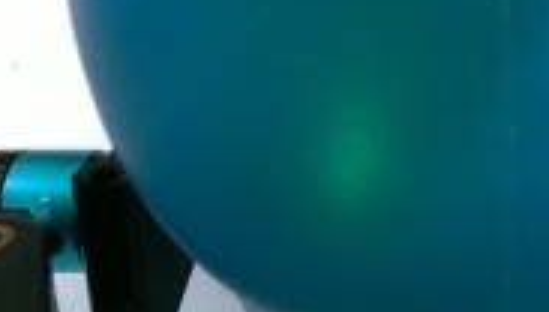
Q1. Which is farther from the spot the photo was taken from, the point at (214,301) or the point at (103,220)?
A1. point at (214,301)

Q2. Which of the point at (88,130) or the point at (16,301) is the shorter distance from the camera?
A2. point at (16,301)

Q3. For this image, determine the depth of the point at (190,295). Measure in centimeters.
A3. 19.8

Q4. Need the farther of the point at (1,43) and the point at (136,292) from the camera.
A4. point at (1,43)

